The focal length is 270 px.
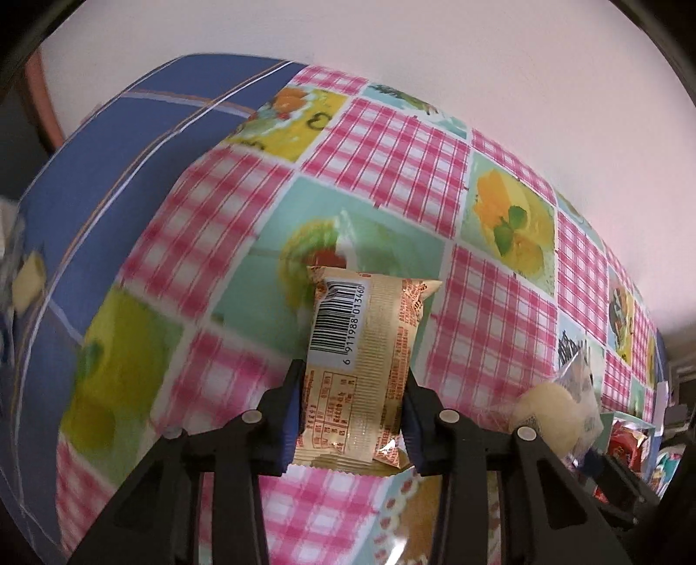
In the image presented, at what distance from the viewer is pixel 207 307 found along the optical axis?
5.04 inches

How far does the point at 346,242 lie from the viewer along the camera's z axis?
6.29 inches

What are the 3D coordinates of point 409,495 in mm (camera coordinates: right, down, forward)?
(35, 111, 118)

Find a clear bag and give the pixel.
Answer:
(550, 407)

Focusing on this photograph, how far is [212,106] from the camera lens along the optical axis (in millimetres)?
181

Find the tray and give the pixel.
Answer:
(607, 424)

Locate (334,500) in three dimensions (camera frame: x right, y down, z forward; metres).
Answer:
(-0.007, 0.105, 0.110)

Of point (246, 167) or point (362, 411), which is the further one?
point (246, 167)

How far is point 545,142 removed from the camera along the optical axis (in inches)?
7.92

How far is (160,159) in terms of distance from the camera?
0.151m

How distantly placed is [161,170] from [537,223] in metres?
0.335

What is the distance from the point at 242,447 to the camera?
0.063 m

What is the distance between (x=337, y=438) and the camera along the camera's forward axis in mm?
88

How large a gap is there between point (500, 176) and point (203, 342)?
0.283m

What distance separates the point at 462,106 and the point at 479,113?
0.020 metres

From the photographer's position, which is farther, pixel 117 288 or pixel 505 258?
pixel 505 258

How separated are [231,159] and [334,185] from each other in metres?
0.080

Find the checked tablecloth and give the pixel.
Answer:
(383, 152)

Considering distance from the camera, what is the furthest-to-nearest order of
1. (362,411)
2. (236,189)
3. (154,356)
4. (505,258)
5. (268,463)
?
1. (505,258)
2. (236,189)
3. (154,356)
4. (362,411)
5. (268,463)

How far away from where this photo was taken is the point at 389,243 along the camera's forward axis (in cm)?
16.7
